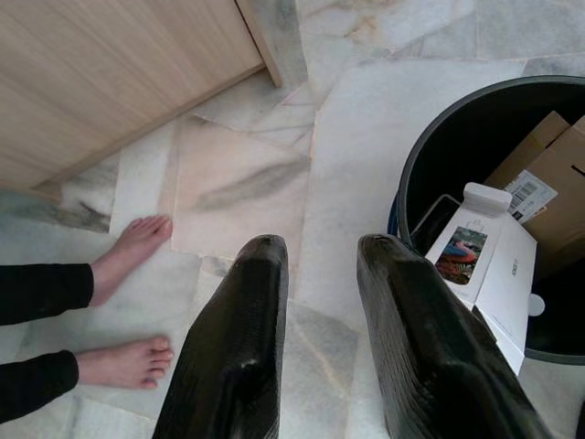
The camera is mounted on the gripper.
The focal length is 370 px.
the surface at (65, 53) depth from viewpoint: 528 mm
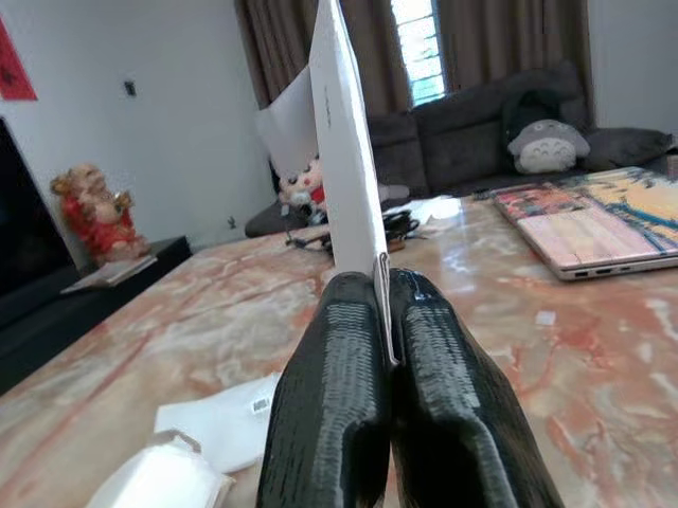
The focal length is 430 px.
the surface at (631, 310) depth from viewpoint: 356 mm
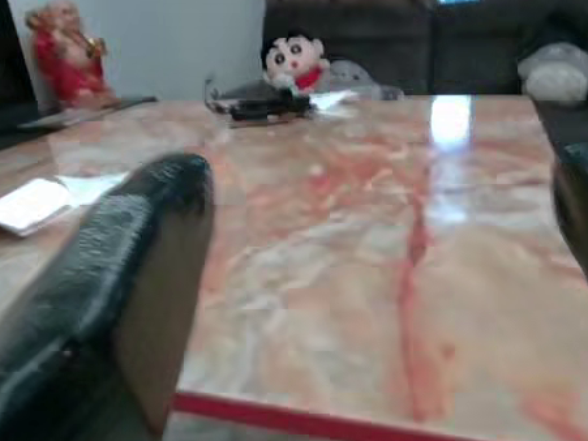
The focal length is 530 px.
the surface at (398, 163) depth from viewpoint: 640 mm
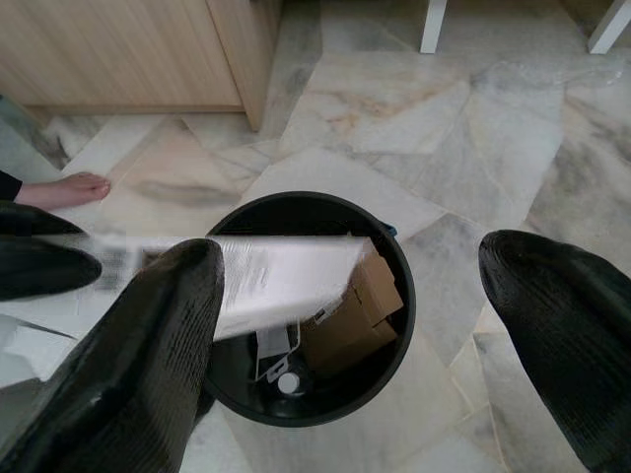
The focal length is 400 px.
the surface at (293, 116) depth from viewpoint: 968 mm
